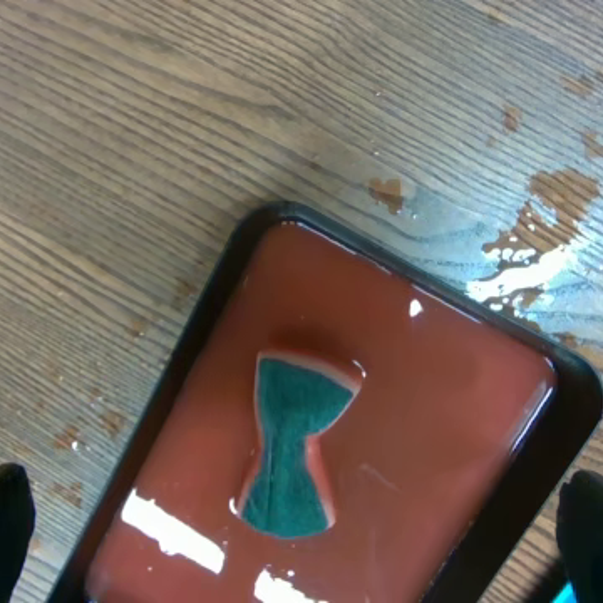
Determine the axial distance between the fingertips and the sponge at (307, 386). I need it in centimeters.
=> 14.8
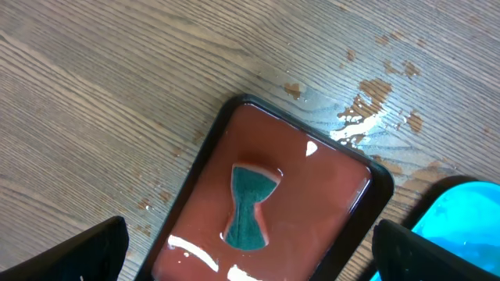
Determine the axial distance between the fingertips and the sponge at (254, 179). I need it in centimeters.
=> 14.8
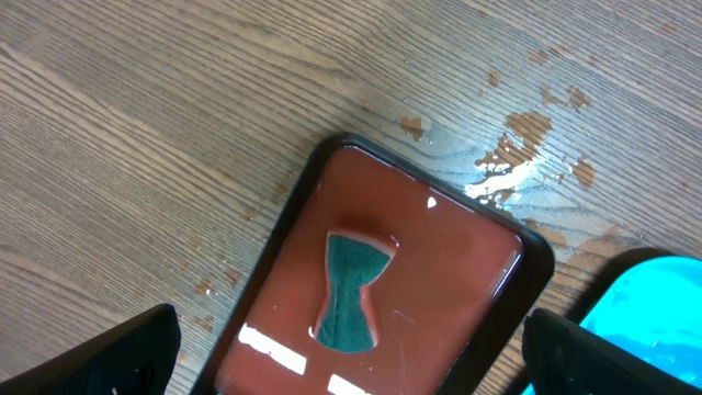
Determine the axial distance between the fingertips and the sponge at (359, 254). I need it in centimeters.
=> 14.8
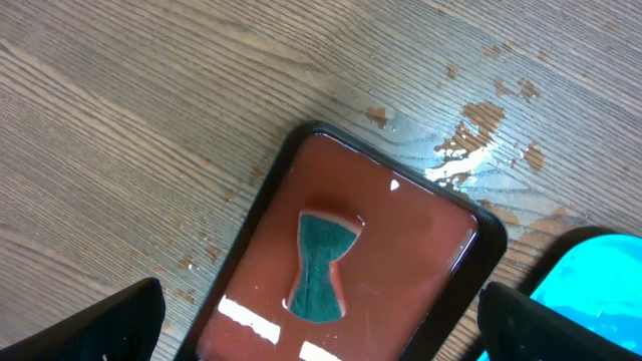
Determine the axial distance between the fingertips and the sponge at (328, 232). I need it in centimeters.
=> 14.8
